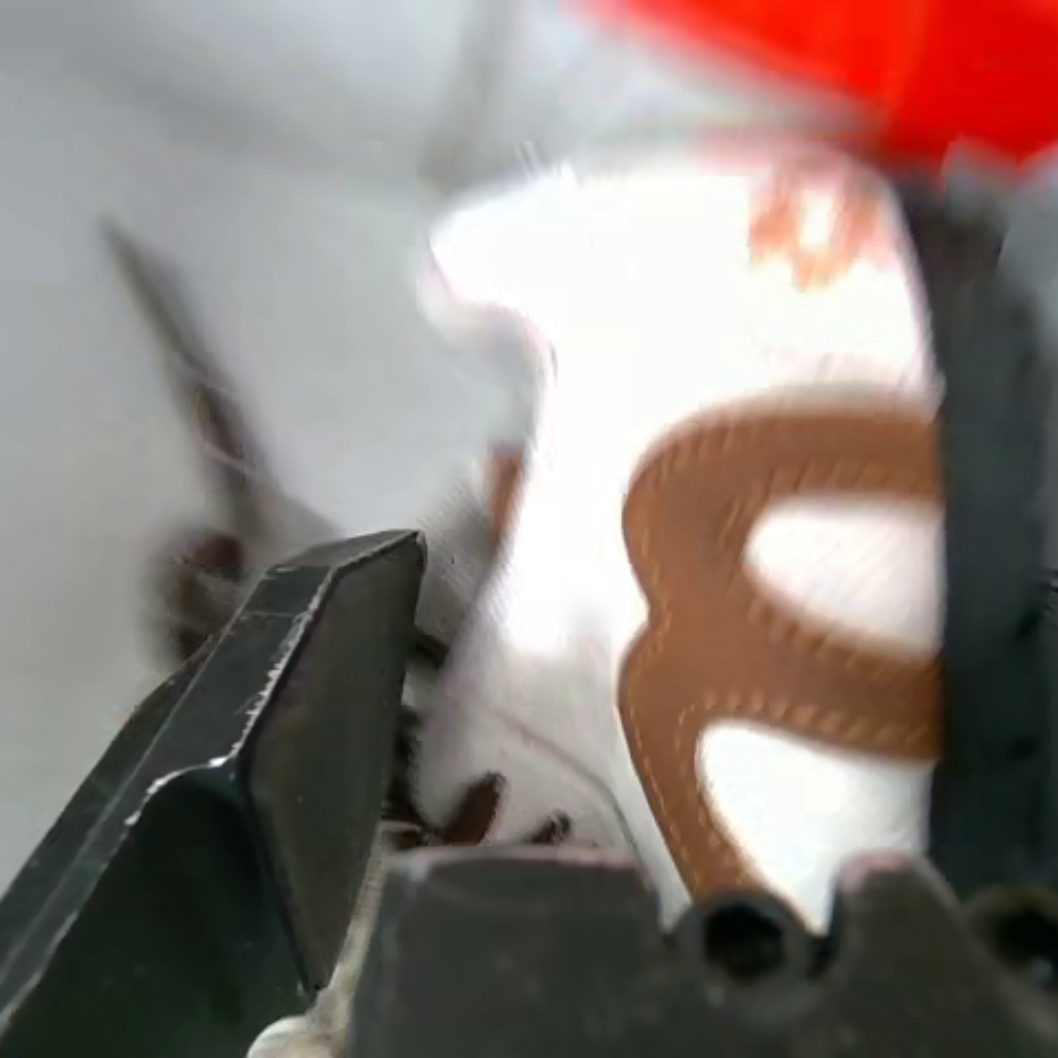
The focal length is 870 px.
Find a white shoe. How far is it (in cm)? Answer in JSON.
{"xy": [695, 662], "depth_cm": 8.5}
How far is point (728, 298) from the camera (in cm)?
9.9
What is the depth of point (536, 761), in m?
0.096
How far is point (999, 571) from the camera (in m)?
0.085
